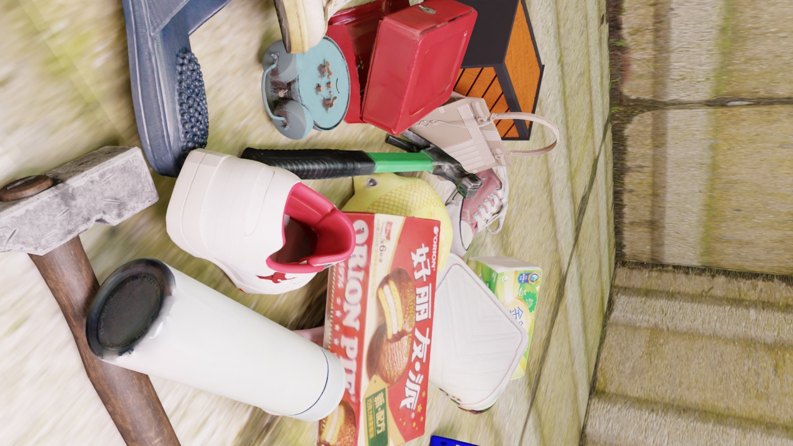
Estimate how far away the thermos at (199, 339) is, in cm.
42.7
